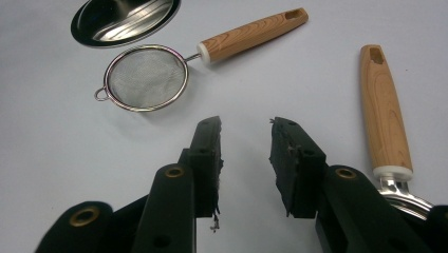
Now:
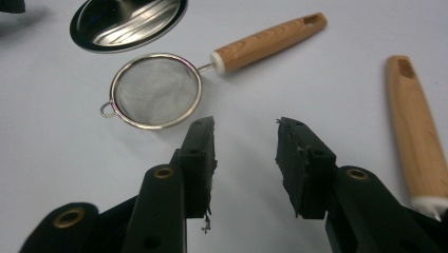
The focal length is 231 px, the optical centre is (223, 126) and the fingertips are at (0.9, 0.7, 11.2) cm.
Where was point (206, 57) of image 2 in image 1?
[194, 48]
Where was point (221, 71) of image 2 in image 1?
[207, 61]
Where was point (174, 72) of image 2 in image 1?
[164, 62]
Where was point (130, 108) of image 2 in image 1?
[123, 94]
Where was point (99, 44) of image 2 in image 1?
[98, 40]
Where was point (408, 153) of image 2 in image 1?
[373, 130]
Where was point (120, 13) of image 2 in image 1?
[118, 12]
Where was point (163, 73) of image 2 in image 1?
[154, 63]
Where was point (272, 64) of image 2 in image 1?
[255, 56]
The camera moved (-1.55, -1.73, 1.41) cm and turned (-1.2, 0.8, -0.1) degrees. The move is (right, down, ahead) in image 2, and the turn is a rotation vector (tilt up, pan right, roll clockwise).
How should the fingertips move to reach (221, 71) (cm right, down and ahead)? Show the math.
Same point in image 1: (207, 61)
Lens distortion: small
With the camera's turn undone = (207, 61) rotated by (1.2, -0.8, 0.1) degrees = (204, 56)
Disparity in x = 204 - 221 = -17 px
Pixels from centre = 204 - 223 = -19 px
Depth = (focal length * move right - pixels from centre * move ahead) / disparity = (231 * (-1.55) - (-19) * 1.41) / (-17) = (-358.05 - (-26.79)) / (-17) = -331.26 / (-17) = 19.5 cm
Right of the camera = (x - centre x) * depth / focal length = (221 - 223) * 19.5 / 231 = -0.2 cm
Down from the camera = (y - centre y) * depth / focal length = (71 - 126) * 19.5 / 231 = -4.6 cm
Offset = (right, down, depth) - fingertips = (-0.2, -4.6, 19.5) - (0.9, 0.7, 11.2) = (-1.1, -5.3, 8.3) cm
Would the fingertips close on that exact spot? no
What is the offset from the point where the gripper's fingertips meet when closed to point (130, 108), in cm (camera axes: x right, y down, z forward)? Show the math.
Same point in image 1: (123, 94)
Lens distortion: small
With the camera's turn undone = (123, 94) rotated by (1.2, -0.8, 0.1) degrees = (119, 89)
Disparity in y = 89 - 108 = -19 px
Pixels from centre = 89 - 126 = -37 px
Depth = (focal length * move down - pixels from centre * move ahead) / disparity = (231 * (-1.73) - (-37) * 1.41) / (-19) = (-399.63 - (-52.17)) / (-19) = -347.46 / (-19) = 18.3 cm
Right of the camera = (x - centre x) * depth / focal length = (130 - 223) * 18.3 / 231 = -7.4 cm
Down from the camera = (y - centre y) * depth / focal length = (108 - 126) * 18.3 / 231 = -1.4 cm
Offset = (right, down, depth) - fingertips = (-7.4, -1.4, 18.3) - (0.9, 0.7, 11.2) = (-8.3, -2.1, 7.1) cm
Would the fingertips close on that exact spot? no
